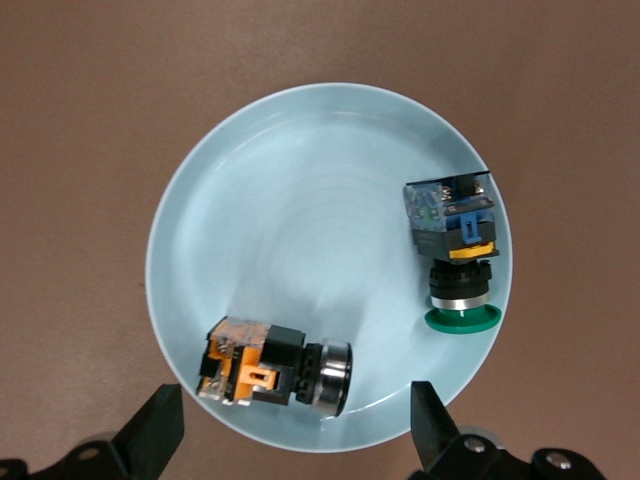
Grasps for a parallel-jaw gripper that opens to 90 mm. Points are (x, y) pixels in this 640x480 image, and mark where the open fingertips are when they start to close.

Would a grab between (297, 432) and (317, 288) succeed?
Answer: Yes

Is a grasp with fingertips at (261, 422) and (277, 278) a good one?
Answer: Yes

